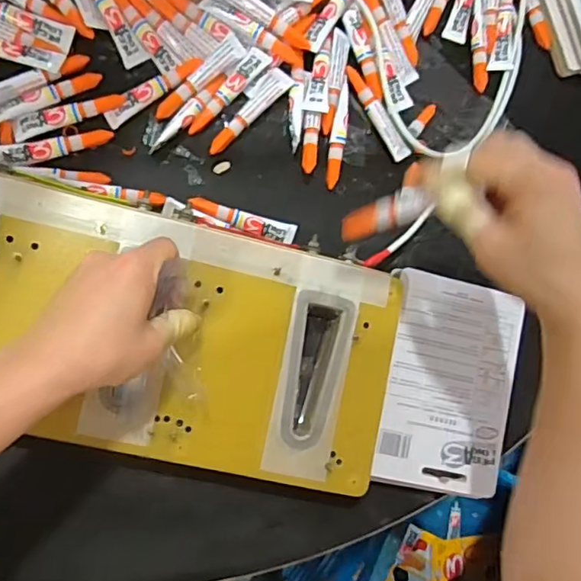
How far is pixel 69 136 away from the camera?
0.406 metres

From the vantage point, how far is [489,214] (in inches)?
13.02

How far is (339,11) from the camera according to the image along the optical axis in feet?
1.531

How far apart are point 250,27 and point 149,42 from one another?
7.9cm

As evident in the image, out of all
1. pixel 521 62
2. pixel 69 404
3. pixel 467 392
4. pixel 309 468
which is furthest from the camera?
pixel 521 62

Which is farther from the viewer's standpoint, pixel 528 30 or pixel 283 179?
pixel 528 30

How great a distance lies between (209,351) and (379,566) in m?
0.401

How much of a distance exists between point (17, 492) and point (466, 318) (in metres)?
0.365

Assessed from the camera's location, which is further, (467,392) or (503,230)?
(467,392)

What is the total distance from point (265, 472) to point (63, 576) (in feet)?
0.562

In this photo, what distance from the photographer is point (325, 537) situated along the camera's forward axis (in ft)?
1.412

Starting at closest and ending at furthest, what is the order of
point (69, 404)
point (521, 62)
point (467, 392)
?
point (69, 404)
point (467, 392)
point (521, 62)

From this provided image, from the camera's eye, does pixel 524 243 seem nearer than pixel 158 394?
Yes

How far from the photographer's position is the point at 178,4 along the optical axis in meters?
0.437

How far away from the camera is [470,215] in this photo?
329 mm

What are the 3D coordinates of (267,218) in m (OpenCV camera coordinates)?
(-0.020, -0.055, 0.439)

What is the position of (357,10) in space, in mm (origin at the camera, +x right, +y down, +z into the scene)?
(53, -229, 480)

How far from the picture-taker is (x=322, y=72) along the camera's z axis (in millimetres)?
457

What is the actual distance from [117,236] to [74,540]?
226 millimetres

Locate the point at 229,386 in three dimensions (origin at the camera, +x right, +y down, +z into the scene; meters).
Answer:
(-0.044, 0.069, 0.387)

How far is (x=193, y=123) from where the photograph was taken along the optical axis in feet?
1.418

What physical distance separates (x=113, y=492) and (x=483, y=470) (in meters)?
0.288

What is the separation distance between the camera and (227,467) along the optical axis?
0.377 meters
